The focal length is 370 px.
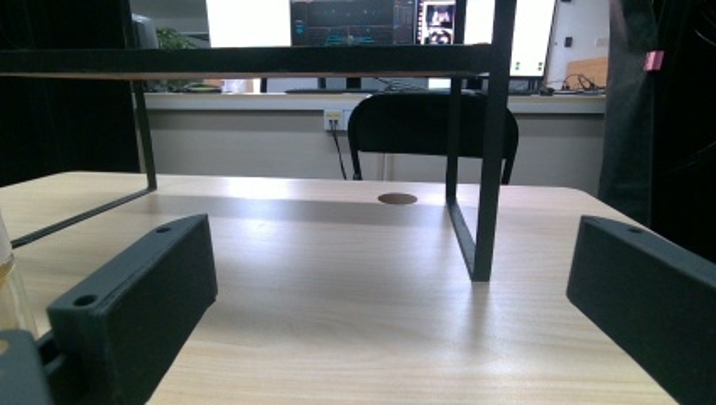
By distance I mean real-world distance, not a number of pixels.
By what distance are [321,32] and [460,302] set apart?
1.80 meters

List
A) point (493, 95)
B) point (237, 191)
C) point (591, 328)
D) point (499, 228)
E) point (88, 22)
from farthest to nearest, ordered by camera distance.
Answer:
1. point (88, 22)
2. point (237, 191)
3. point (499, 228)
4. point (591, 328)
5. point (493, 95)

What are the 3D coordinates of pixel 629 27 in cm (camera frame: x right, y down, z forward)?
(84.1, -54.0, 112.8)

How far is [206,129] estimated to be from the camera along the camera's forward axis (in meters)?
1.63

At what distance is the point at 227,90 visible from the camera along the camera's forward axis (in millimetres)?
1696

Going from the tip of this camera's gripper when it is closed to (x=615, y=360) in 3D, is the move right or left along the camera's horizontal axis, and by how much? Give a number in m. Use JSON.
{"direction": "right", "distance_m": 0.141}

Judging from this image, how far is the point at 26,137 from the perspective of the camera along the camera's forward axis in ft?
4.22

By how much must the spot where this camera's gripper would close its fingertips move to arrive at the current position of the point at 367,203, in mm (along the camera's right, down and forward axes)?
(4, -5, 376)

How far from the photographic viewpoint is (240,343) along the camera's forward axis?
0.742 ft

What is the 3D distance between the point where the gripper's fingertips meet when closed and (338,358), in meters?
0.13

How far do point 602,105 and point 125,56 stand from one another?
5.121 ft

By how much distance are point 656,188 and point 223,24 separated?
3.63 meters

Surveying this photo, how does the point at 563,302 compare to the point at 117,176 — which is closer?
the point at 563,302

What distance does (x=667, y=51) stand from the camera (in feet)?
3.50

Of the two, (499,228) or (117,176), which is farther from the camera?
(117,176)

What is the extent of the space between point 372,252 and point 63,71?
0.973 feet

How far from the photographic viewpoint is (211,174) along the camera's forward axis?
1.69m

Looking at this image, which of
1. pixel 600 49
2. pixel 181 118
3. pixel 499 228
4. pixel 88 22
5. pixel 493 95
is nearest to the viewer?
pixel 493 95

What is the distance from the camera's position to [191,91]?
171.5 centimetres

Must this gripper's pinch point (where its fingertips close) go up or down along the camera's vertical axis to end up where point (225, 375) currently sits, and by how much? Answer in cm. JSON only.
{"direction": "down", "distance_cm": 8.9}

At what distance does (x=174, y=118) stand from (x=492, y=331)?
1.73 metres

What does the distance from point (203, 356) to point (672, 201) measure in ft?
4.68

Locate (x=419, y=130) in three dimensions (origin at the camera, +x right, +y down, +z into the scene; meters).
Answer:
(0.165, -0.188, 0.972)

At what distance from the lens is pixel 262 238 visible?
38.0cm

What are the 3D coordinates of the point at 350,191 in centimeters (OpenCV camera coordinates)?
(-1.0, -1.6, 54.6)

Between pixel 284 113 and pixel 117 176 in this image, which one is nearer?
pixel 117 176

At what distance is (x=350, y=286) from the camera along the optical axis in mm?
291
